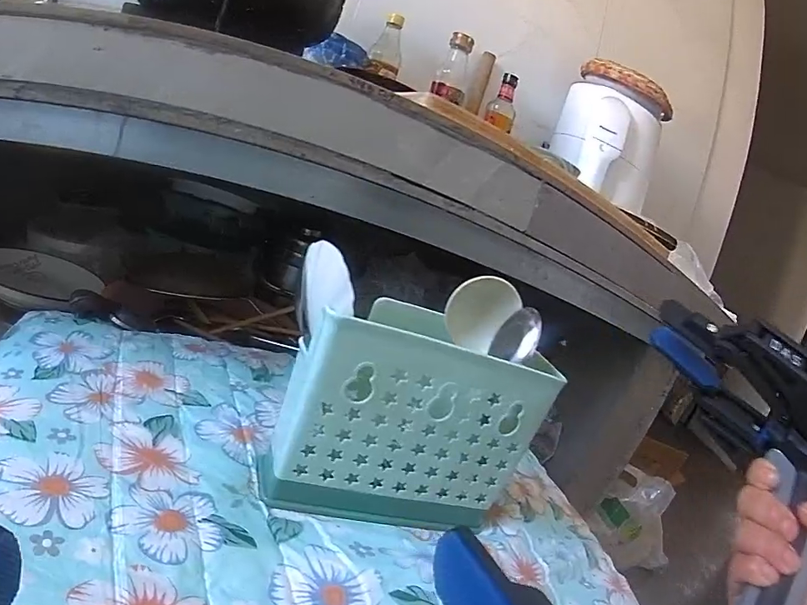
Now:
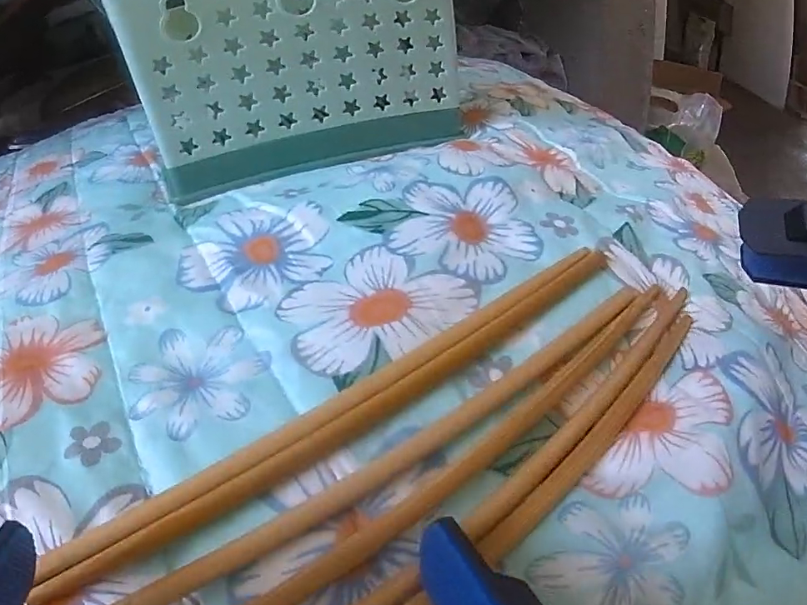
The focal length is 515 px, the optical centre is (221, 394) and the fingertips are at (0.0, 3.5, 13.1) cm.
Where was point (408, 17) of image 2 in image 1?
[498, 444]
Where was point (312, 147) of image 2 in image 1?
[379, 506]
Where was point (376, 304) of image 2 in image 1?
out of view
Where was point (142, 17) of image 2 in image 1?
[337, 370]
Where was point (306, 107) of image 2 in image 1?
[394, 479]
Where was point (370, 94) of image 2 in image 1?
[439, 485]
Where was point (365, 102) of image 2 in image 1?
[432, 489]
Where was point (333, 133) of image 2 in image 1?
[398, 502]
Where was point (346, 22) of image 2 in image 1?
[458, 434]
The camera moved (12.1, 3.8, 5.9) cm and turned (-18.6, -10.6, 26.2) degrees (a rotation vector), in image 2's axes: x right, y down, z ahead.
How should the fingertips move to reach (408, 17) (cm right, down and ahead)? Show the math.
Same point in image 1: (498, 444)
Lens distortion: large, but it mostly cancels out here
Corrected for the turn = (498, 444) rotated by (18.6, 10.6, -26.2) degrees = (609, 94)
Disparity in x = 609 - 408 = 201 px
Pixels from centre = 609 - 221 = 388 px
Depth = (focal length · move right - pixels from centre · move ahead) / disparity = (515 · 12.1 - 388 · 5.9) / 201 = (6231.5 - 2289.2) / 201 = 3942.3 / 201 = 19.6 cm
Right of the camera ≈ 9.5 cm
Down from the camera ≈ -19.2 cm
Offset = (right, down, depth) - fingertips = (9.5, -19.2, 19.6) - (0.0, 3.5, 13.1) = (9.5, -22.7, 6.5) cm
If I closed now, would that point be between the fingertips? no
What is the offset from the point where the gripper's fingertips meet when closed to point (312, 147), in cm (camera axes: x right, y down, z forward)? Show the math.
Same point in image 1: (379, 506)
Lens distortion: large, but it mostly cancels out here
Corrected for the turn = (379, 506) rotated by (18.6, 10.6, -26.2) degrees = (487, 233)
Disparity in x = 487 - 312 = 175 px
Pixels from centre = 487 - 221 = 266 px
Depth = (focal length · move right - pixels from centre · move ahead) / disparity = (515 · 12.1 - 266 · 5.9) / 175 = (6231.5 - 1569.4) / 175 = 4662.1 / 175 = 26.6 cm
Right of the camera ≈ 5.1 cm
Down from the camera ≈ -14.0 cm
Offset = (right, down, depth) - fingertips = (5.1, -14.0, 26.6) - (0.0, 3.5, 13.1) = (5.1, -17.5, 13.5) cm
If I closed now, would that point be between the fingertips? no
